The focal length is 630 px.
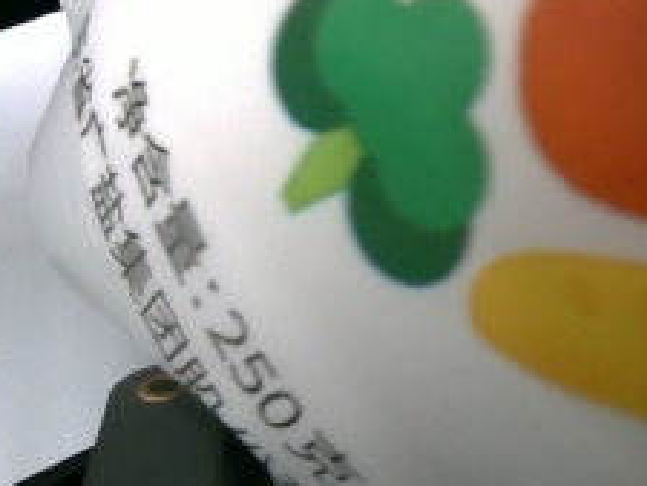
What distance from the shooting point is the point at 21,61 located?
31.7 cm

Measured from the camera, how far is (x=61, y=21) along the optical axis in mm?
338

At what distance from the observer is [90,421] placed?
16.5 cm

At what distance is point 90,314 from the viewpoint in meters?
0.19

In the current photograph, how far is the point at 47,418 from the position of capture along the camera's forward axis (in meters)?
0.17

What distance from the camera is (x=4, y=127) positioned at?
0.28m
